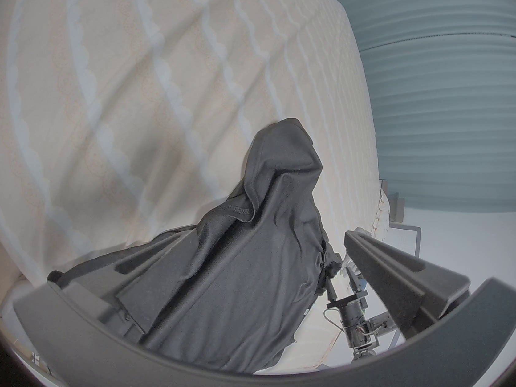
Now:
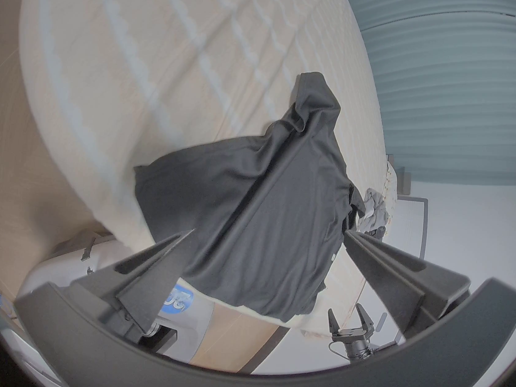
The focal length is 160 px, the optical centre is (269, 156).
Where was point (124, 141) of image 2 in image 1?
[40, 244]
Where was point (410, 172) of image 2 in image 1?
[404, 198]
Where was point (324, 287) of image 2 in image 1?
[292, 341]
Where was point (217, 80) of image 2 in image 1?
[123, 162]
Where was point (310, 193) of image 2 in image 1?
[273, 267]
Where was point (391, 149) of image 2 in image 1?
[385, 174]
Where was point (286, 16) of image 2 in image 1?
[254, 40]
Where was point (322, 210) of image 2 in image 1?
[291, 277]
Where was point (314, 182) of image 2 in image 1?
[280, 254]
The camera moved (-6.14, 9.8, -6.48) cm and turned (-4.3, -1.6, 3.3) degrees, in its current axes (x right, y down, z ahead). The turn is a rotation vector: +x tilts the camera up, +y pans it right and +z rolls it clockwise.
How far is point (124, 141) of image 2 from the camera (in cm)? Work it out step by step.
In image 1: (40, 244)
Lens distortion: too large to triangulate
Estimated depth ≈ 11.5 cm
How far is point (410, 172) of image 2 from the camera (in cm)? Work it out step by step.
In image 1: (404, 198)
Lens distortion: too large to triangulate
Estimated depth ≈ 154.0 cm
